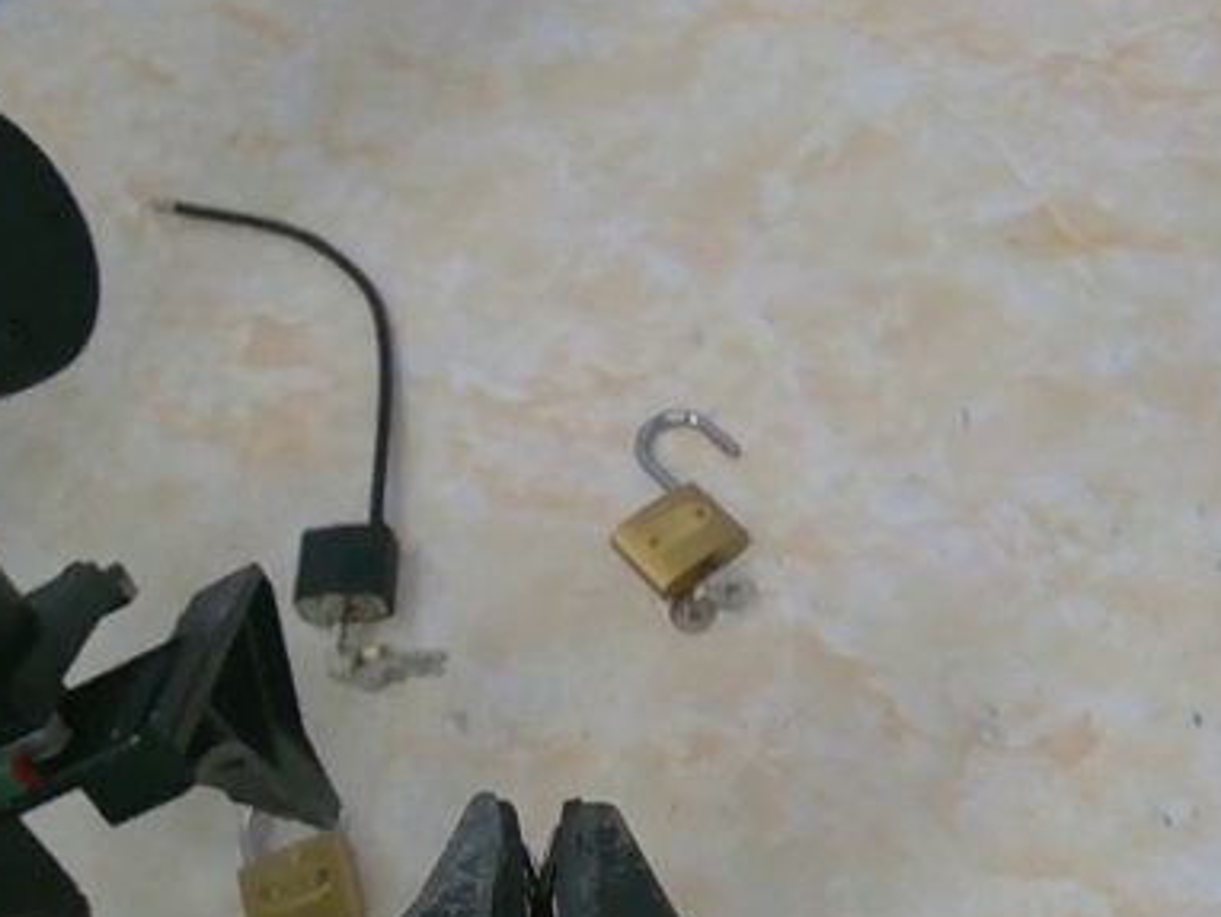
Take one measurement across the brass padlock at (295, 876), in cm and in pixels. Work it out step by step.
Physical size ~ 3.9 cm
Endpoints: (240, 888), (356, 863)
Size in pixels = sqrt((356 - 240)**2 + (888 - 863)**2) = 119 px
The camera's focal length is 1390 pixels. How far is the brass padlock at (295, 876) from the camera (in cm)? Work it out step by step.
Depth = focal length * physical size / size in pixels = 1390 * 3.9 / 119 = 45.6 cm
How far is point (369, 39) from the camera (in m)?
0.655
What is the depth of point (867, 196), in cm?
54.2
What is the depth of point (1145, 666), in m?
0.427
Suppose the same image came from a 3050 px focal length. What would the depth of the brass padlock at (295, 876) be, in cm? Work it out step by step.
Depth = focal length * physical size / size in pixels = 3050 * 3.9 / 119 = 100.0 cm
